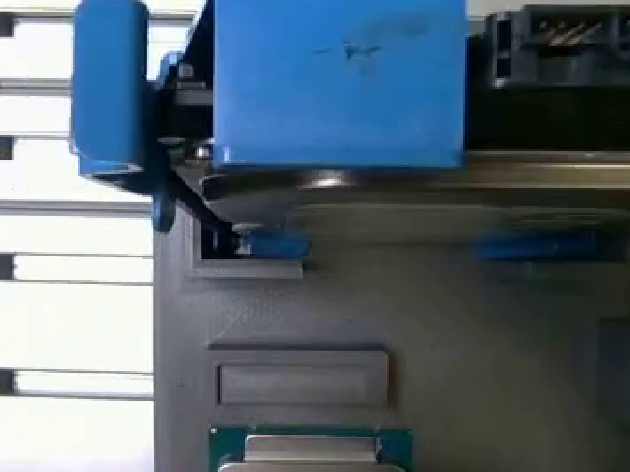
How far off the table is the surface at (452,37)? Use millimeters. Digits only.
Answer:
155
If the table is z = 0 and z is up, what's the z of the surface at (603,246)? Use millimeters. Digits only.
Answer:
30
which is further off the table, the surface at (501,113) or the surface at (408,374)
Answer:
surface at (501,113)
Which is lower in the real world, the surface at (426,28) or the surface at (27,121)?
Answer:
surface at (27,121)
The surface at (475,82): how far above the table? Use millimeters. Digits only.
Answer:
148
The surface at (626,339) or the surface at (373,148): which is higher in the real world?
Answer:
surface at (373,148)
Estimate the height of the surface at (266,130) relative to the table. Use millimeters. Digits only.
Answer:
156
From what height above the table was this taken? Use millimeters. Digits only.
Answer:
226
